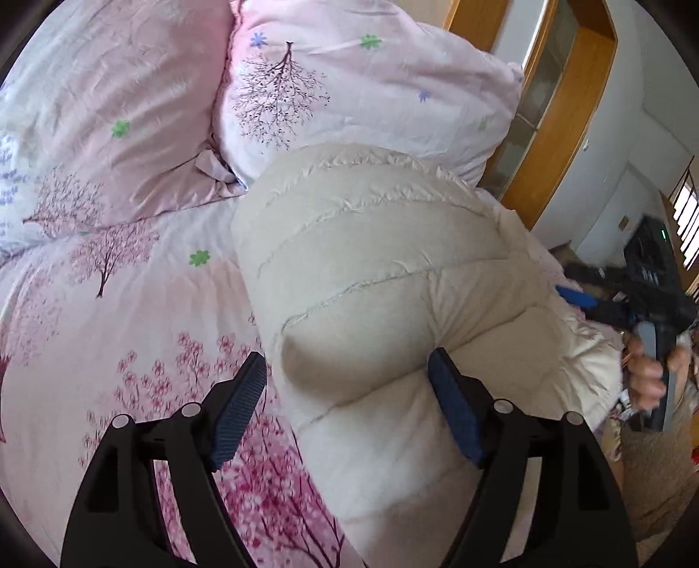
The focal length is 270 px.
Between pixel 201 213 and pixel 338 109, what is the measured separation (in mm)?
218

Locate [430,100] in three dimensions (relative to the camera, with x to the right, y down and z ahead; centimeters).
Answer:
(12.0, -27.3, 31.5)

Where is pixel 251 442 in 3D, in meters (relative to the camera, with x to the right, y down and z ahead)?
(-0.058, 0.093, 0.132)

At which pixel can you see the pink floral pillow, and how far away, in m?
(367, 88), 0.285 m

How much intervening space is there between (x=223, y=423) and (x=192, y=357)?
11.4 cm

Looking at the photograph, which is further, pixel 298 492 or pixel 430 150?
pixel 430 150

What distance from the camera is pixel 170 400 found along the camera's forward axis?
0.134 meters

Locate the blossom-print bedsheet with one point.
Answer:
(109, 328)

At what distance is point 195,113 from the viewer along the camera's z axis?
0.804 feet

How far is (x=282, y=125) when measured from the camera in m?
0.295

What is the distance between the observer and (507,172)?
4.712 ft

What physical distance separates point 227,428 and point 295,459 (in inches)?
3.28

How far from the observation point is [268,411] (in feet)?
0.487

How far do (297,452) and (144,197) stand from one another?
0.889ft

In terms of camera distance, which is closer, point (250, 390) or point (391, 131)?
point (250, 390)

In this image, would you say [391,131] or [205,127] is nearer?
[205,127]

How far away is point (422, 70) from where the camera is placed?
0.878 ft

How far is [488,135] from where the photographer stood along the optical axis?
1.354ft

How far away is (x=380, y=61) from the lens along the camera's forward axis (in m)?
0.249

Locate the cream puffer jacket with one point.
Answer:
[371, 280]
